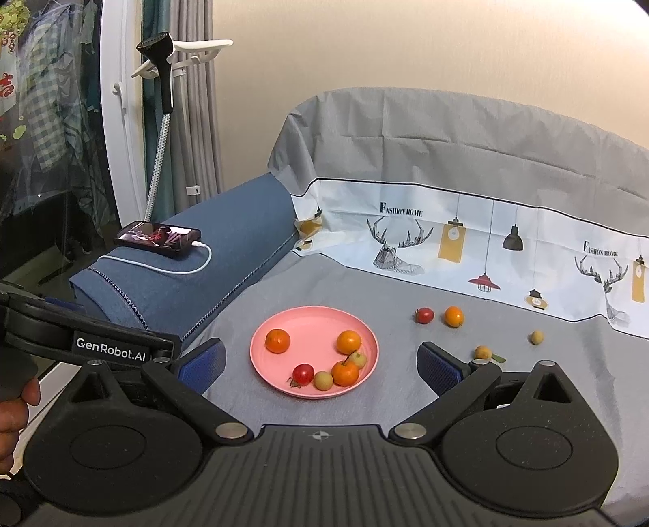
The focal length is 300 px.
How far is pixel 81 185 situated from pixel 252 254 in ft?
5.43

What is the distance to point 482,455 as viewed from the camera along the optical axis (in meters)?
0.05

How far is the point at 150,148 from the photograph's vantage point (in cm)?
88.4

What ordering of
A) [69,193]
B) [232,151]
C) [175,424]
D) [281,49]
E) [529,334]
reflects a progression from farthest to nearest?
[69,193]
[232,151]
[281,49]
[529,334]
[175,424]

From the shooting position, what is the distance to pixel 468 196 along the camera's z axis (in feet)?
2.31

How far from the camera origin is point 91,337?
0.335 feet

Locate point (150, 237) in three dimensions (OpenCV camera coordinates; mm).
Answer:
(-291, -60, 456)

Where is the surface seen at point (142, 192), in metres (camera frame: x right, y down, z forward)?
(-0.736, -0.327, 1.063)

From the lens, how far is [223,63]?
95.7 centimetres

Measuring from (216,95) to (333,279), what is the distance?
940mm

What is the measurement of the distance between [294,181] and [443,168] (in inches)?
15.96

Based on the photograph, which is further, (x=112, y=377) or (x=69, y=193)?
(x=69, y=193)

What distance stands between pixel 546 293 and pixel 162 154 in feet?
3.69

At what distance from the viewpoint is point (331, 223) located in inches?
33.67

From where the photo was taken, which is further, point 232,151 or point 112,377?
point 232,151

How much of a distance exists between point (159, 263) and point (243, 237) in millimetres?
205

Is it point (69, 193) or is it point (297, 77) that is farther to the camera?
point (69, 193)

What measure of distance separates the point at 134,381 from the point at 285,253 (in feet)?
2.31

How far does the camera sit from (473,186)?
693 millimetres

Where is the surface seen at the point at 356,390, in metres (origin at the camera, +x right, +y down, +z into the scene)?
(0.050, 0.171, 0.416)

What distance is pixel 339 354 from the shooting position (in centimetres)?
46.9

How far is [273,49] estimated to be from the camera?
2.876 feet

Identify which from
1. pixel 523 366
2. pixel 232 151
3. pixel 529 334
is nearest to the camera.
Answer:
pixel 523 366
